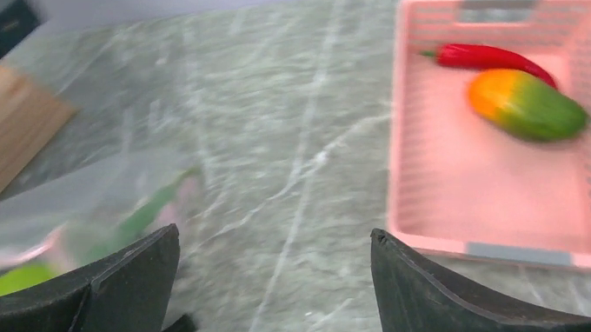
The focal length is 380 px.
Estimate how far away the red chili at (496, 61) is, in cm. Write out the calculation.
Actual span: about 12.6 cm
Edge pixels: (436, 50), (545, 70)
Span in the image = sqrt((545 - 436)^2 + (70 - 50)^2) = 111 px
Depth = focal length * actual span / span in the image = 380 * 12.6 / 111 = 43.1 cm
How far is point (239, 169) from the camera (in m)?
0.472
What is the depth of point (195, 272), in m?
0.430
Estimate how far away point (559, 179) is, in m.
0.402
